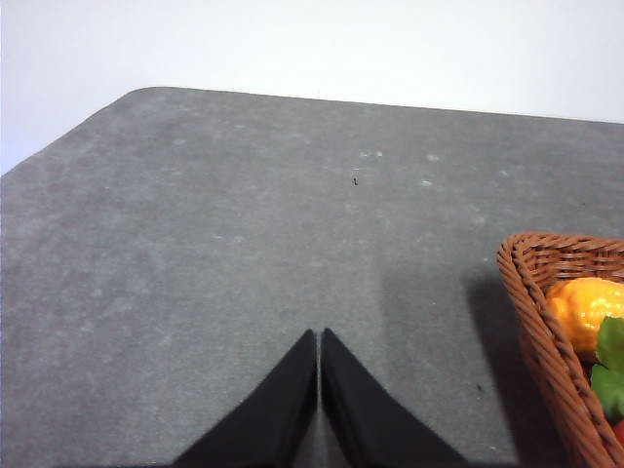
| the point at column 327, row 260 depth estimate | 36.0 cm |
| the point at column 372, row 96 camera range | 72.1 cm |
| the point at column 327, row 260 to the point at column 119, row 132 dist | 35.4 cm |
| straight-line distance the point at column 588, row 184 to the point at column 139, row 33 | 66.3 cm |
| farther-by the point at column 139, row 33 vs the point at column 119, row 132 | 13.1 cm |
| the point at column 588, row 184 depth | 51.7 cm |
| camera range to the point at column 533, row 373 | 25.6 cm |
